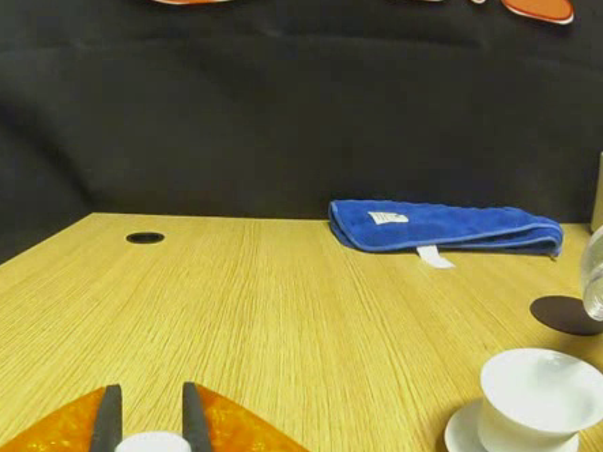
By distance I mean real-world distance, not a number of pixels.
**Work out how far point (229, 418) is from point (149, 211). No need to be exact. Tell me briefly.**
roughly 24in

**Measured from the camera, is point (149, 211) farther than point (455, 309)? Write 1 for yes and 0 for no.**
1

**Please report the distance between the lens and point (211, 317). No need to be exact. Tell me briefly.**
15in or so.

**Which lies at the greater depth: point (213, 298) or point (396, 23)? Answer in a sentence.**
Point (396, 23) lies farther out.

